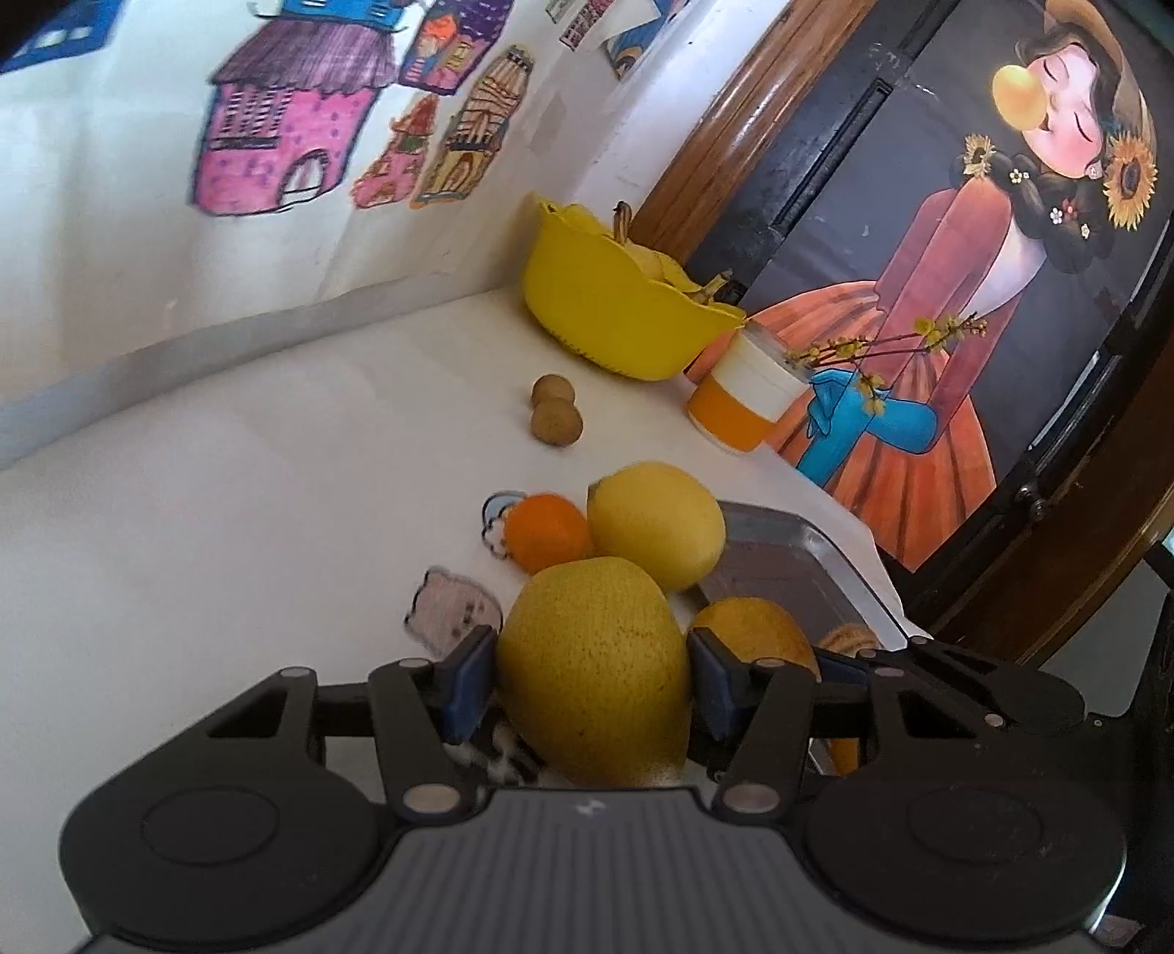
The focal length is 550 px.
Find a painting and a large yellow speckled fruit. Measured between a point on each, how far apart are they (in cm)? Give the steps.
Painting: pixel (954, 294), depth: about 66.4 cm
Large yellow speckled fruit: pixel (595, 668), depth: about 12.2 cm
Gap across the image: about 67.9 cm
Depth gap = 66.4 - 12.2 = 54.2 cm
Distance = sqrt(gap across the image^2 + depth gap^2) = sqrt(67.9^2 + 54.2^2) = 86.9 cm
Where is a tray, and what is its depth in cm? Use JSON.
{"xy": [786, 566], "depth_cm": 35.1}
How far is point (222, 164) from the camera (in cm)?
10.8
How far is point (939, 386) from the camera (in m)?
0.740
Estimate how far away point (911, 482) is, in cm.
82.8
